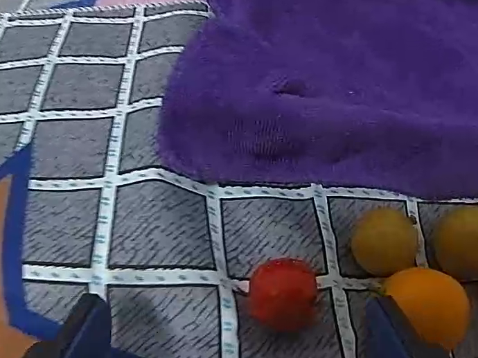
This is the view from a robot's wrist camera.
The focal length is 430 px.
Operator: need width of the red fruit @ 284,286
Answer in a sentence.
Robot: I'd put it at 2.1 centimetres.
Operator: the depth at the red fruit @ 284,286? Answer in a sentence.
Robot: I'd say 12.5 centimetres.
